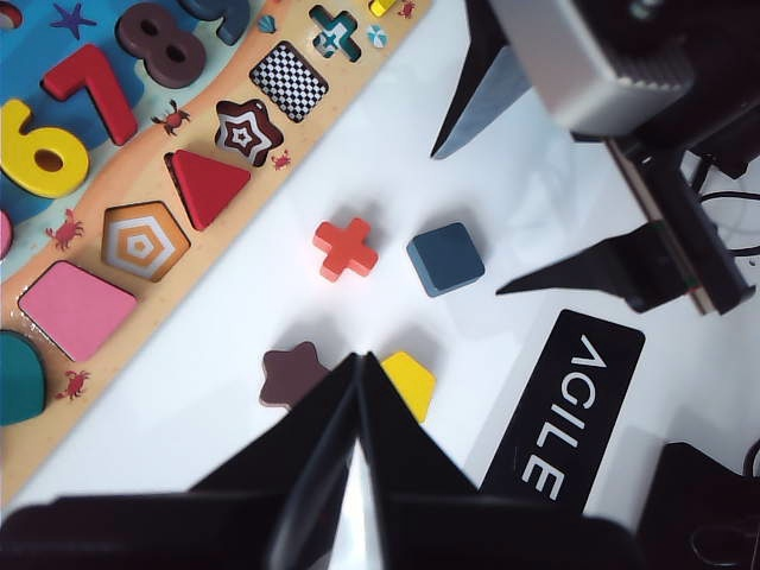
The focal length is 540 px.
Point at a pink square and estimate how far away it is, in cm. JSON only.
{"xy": [73, 310], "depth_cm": 25.6}
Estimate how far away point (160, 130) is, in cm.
29.1
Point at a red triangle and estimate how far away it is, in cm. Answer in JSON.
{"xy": [208, 184], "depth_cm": 29.2}
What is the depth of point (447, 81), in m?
0.388
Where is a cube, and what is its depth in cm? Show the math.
Position in the image: (444, 257)
Edge pixels: (434, 229), (457, 288)
Size in the image = √((457 - 434)² + (288 - 229)²) = 63 px
Real size ≈ 4.0 cm
Depth = focal length · real size / size in the image = 540 · 4.0 / 63 = 34.3 cm
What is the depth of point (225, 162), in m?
0.306
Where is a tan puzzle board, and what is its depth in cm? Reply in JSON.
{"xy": [131, 320], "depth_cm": 27.2}
